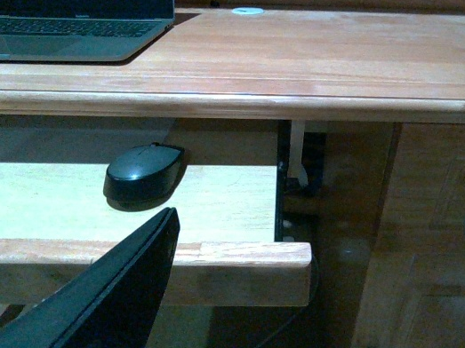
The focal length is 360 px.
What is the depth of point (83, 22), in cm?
55.2
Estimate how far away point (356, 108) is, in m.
0.34
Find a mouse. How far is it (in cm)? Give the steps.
Pixel: (143, 174)
Edges: (107, 167), (176, 179)
Size in the image = √((176 − 107)² + (179 − 167)²) = 70 px
Real size ≈ 6.0 cm
Depth = focal length × real size / size in the image = 360 × 6.0 / 70 = 30.9 cm
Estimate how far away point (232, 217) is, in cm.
30.3
